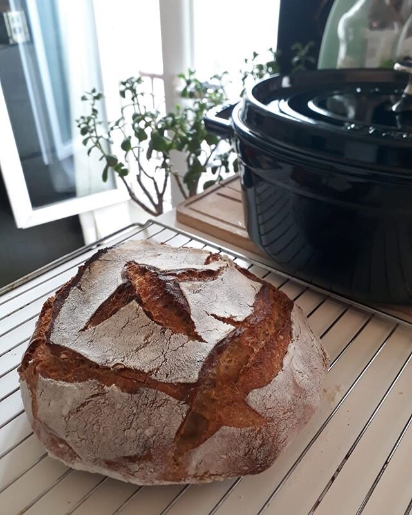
Tell me the distance from the camera to the wooden cutting board located at (x=219, y=214). No need to be exact.

30 inches

Roughly how far is the round artisan bread located at (x=170, y=367) from the wooden cutting board located at (x=219, y=214) in the actual scene? No need to be exact.

11 inches

Would a ruler show the round artisan bread as wider than 7 inches? Reply YES or NO.

YES

